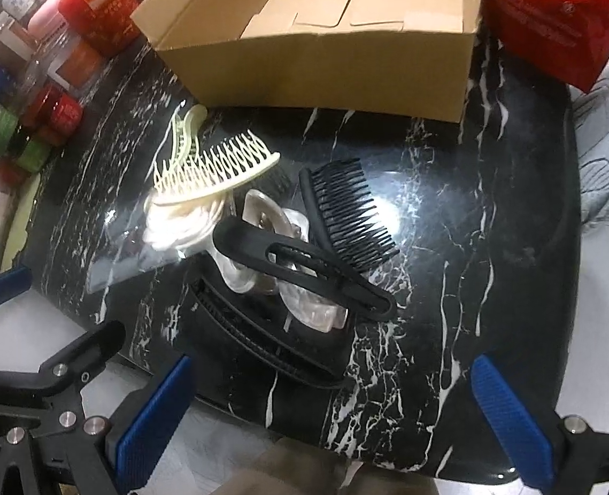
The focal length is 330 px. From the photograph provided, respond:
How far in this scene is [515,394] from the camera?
0.250 feet

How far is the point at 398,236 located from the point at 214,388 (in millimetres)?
161

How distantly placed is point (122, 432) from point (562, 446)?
0.112m

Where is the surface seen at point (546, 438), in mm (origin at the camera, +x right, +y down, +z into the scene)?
(62, 51, 56)

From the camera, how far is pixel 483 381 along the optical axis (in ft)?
0.314

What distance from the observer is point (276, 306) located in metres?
0.204

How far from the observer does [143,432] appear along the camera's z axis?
0.066 m

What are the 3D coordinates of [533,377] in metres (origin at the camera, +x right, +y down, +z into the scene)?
(0.126, 0.073, 0.137)

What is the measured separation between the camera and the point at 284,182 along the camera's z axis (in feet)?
0.746

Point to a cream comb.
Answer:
[217,167]

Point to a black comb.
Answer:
[353, 220]

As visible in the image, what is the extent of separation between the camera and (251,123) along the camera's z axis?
0.261 meters

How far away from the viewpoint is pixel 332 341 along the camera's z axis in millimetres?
187

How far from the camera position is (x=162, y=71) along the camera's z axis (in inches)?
13.36

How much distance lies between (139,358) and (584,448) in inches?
11.30

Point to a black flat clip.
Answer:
(305, 265)
